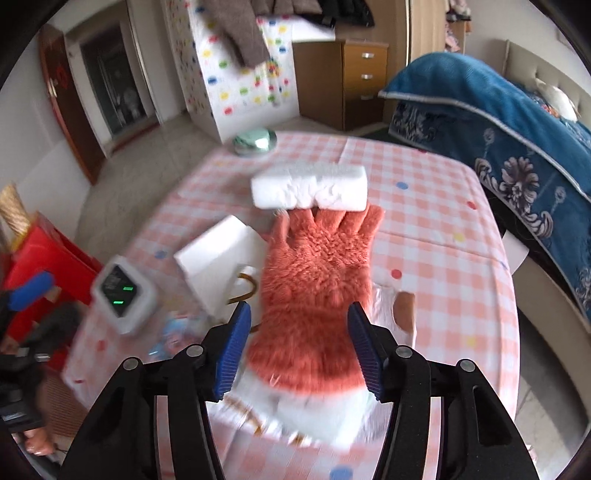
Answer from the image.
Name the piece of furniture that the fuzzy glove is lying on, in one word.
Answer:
table
From this vantage point, how far off is the orange furry glove at (318, 288) in inches?
Answer:
6.1
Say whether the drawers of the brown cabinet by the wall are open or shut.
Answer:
shut
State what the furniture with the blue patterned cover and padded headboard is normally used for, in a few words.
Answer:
sleeping on
